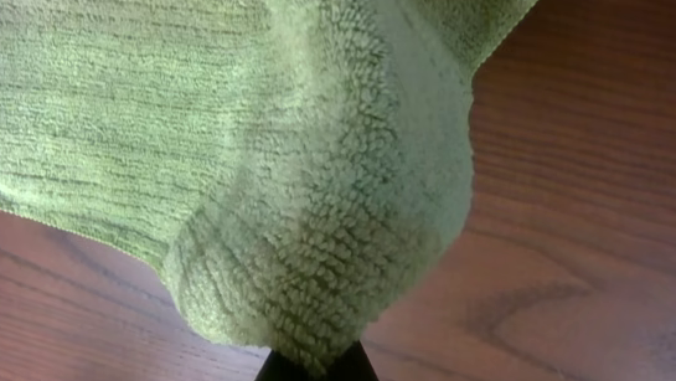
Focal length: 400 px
- Not the pixel distance, the real one: how far is pixel (355, 135) from pixel (58, 228) (m)?
- 0.206 m
- Where along the depth axis is pixel (532, 109), counting from the camera (m)?
- 0.177 m
- how far pixel (80, 264) from pixel (532, 109)
Answer in m.
- 0.245 m
